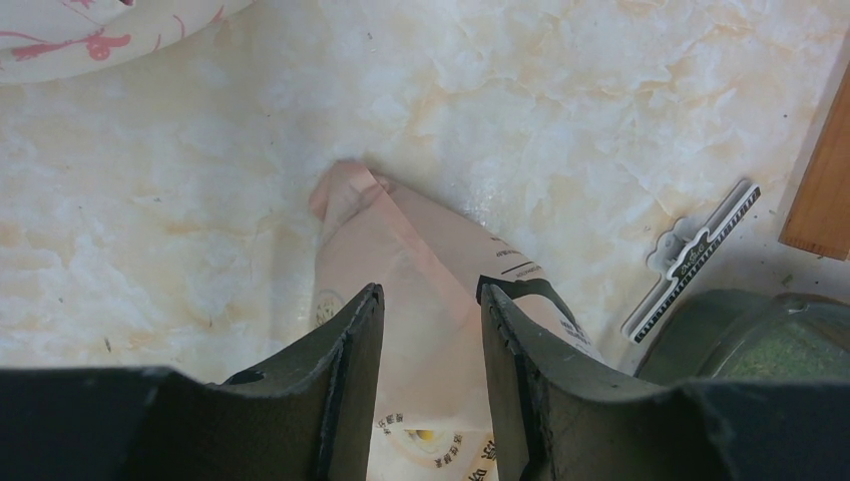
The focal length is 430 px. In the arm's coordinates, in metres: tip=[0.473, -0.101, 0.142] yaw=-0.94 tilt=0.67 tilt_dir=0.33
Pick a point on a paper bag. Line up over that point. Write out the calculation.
Paper bag: pixel (399, 243)
Spot straight below the gripper: (406, 257)
Gap right in the image: about -0.001 m
Gap up in the image: about 0.005 m
Image right, in the arm's axes = (cos(yaw), sin(yaw)) = (cos(-0.94), sin(-0.94)) = (0.590, -0.808)
Image up, in the arm's axes = (-sin(yaw), cos(yaw)) = (0.808, 0.590)
Move = gap right * image right + gap up * image up = -0.001 * (0.590, -0.808) + 0.005 * (0.808, 0.590) = (0.003, 0.004) m
Goal = tip + move = (0.473, -0.101) + (0.003, 0.004) = (0.476, -0.097) m
Length of the move = sqrt(0.003^2 + 0.004^2) = 0.005 m
Lined up before the move (within 0.02 m)? 0.005 < 0.02, so yes
